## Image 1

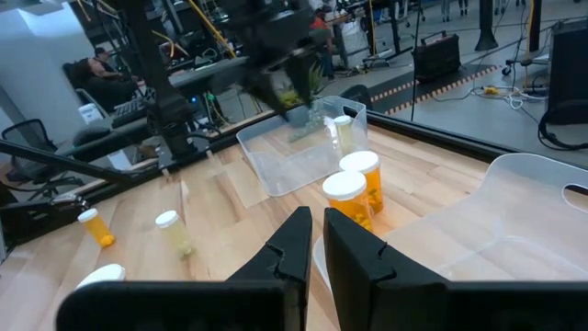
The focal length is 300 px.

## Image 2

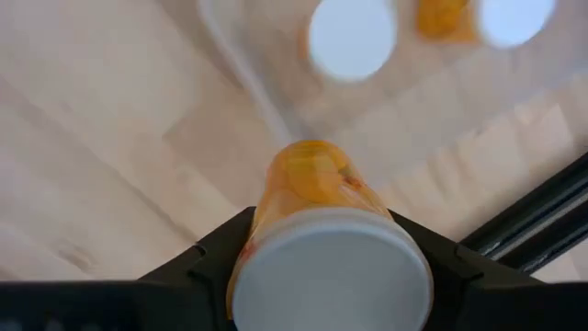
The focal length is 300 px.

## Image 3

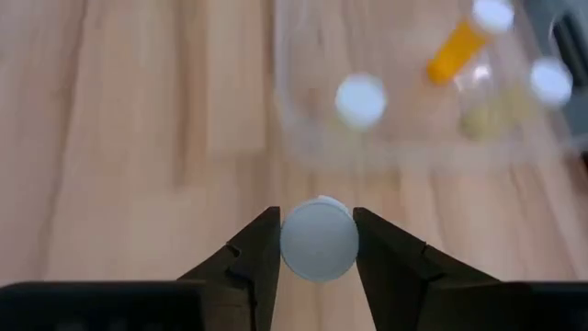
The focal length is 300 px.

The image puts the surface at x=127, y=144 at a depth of 20.3 cm.
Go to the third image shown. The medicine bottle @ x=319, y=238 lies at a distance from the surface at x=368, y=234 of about 1.7 cm.
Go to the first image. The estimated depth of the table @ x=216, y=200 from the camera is 50.0 cm.
